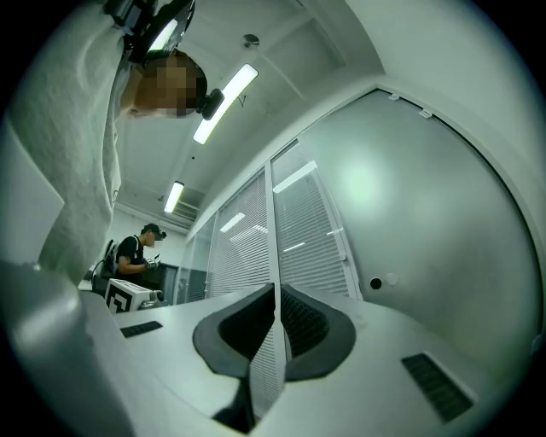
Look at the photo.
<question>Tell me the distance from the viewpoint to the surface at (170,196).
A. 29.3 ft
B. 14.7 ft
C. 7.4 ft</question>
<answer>C</answer>
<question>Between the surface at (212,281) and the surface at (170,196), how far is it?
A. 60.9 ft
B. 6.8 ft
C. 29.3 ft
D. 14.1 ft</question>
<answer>B</answer>
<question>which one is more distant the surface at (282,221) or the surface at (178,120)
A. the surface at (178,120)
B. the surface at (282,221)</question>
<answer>A</answer>
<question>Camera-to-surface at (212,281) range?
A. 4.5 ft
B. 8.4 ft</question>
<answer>A</answer>
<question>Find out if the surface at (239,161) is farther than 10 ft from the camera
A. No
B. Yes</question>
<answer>A</answer>
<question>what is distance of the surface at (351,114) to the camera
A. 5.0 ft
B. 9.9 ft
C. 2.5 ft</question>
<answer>C</answer>
